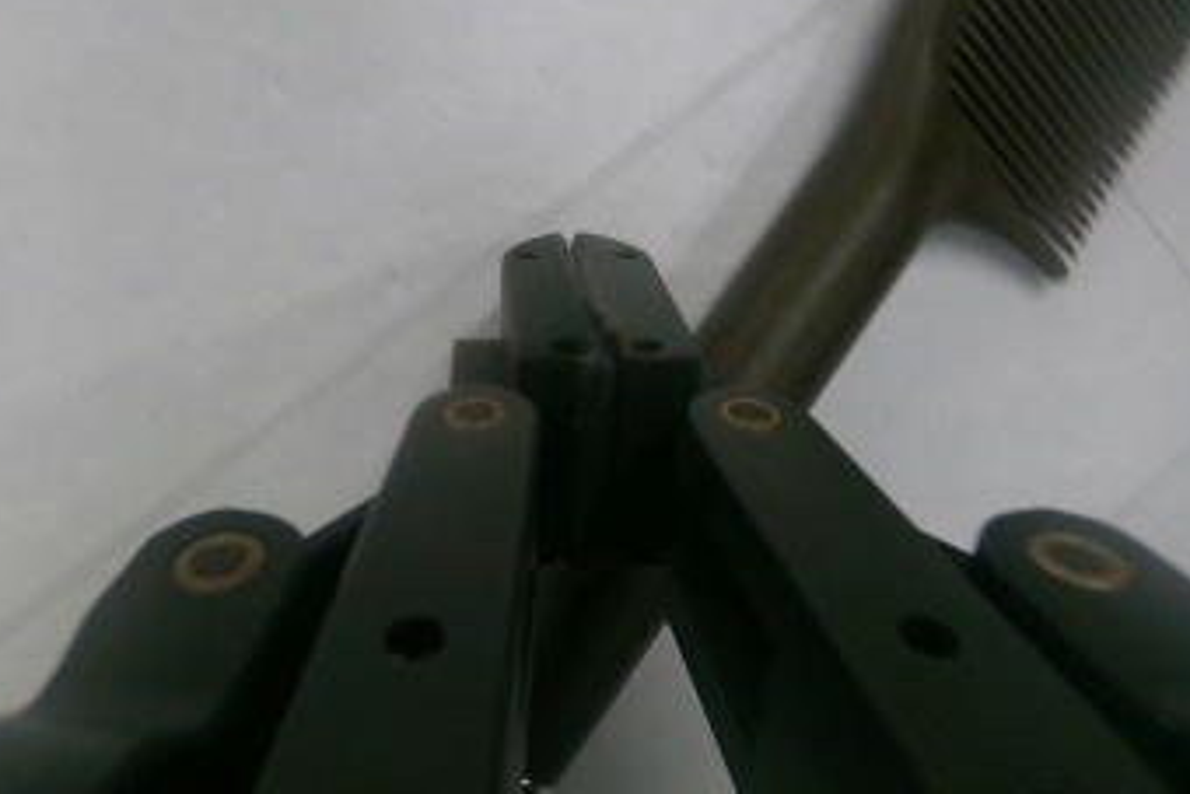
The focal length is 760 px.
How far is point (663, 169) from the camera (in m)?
0.113
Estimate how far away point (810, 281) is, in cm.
11.0
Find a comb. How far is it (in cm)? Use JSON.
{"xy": [1034, 47], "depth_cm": 12.1}
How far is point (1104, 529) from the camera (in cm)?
6.5
